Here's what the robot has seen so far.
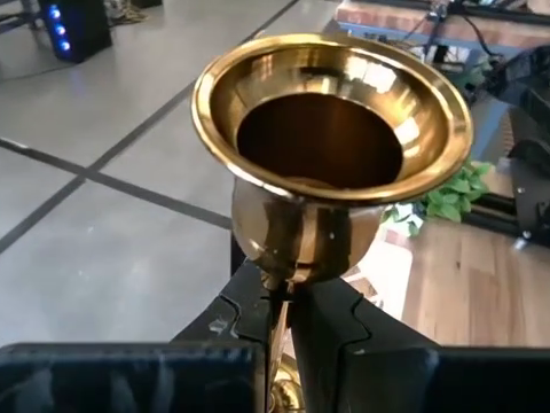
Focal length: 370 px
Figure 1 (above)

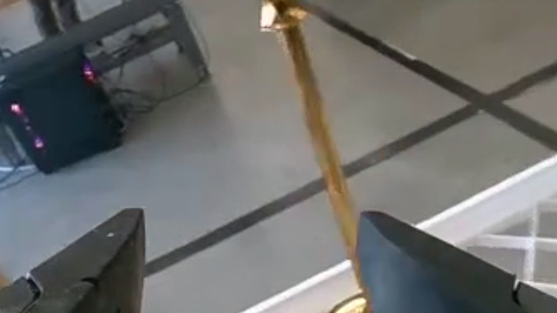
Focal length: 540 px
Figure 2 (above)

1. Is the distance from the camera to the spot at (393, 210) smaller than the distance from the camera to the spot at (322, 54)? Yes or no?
yes
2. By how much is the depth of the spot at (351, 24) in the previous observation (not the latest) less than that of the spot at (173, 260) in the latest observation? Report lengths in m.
0.45 m
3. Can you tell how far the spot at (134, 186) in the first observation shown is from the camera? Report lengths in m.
about 1.90 m
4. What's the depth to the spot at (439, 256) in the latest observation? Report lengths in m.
about 0.09 m
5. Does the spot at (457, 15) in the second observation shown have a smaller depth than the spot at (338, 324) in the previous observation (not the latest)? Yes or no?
no
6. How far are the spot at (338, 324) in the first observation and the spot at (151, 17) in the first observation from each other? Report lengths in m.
about 4.35 m
